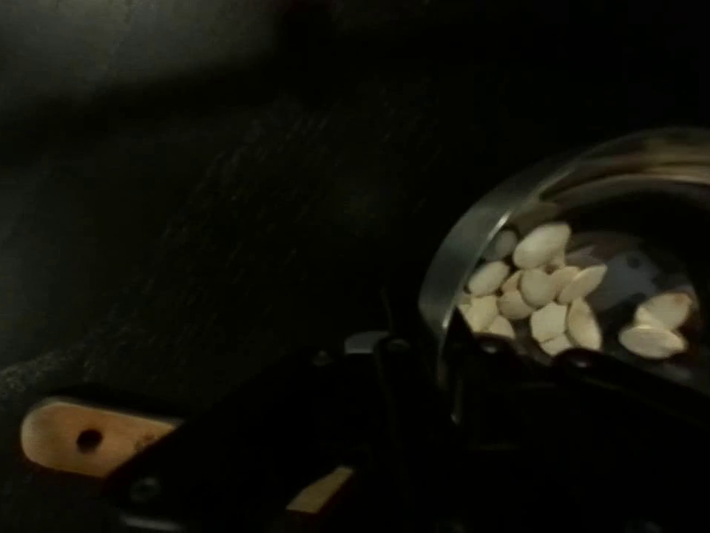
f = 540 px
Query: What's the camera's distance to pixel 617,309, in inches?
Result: 7.9 inches
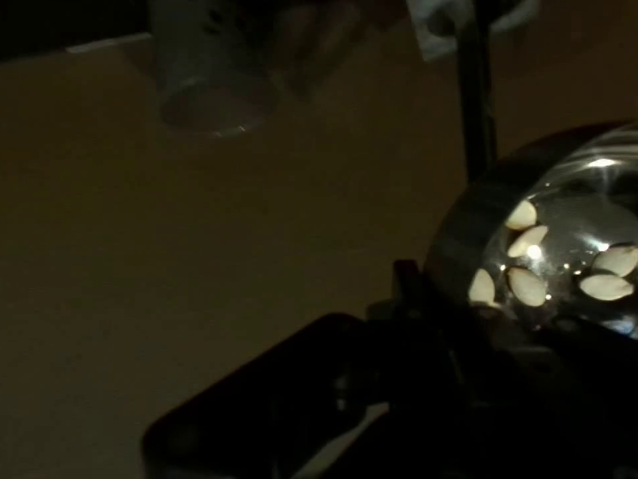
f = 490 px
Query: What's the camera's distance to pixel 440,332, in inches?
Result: 4.7 inches
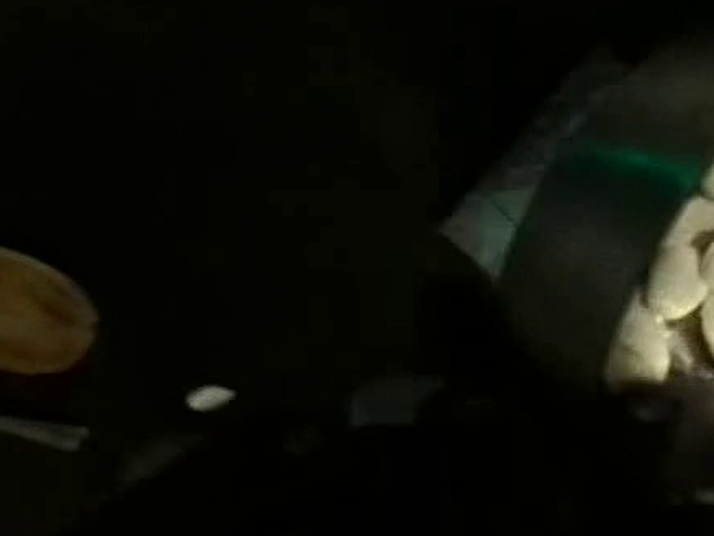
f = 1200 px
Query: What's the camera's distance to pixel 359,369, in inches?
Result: 23.2 inches
